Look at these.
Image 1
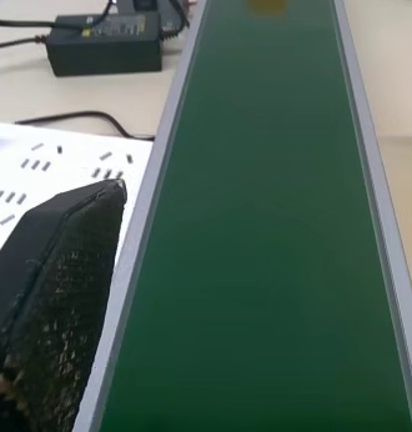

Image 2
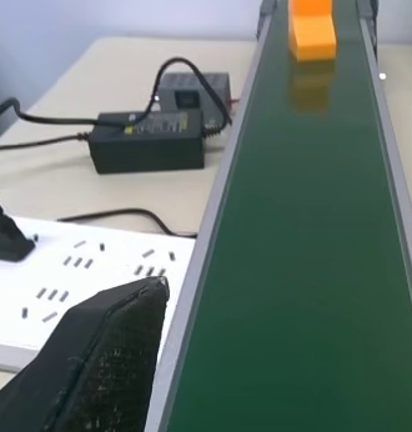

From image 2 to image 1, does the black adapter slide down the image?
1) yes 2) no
2)
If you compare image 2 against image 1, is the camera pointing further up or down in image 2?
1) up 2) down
1)
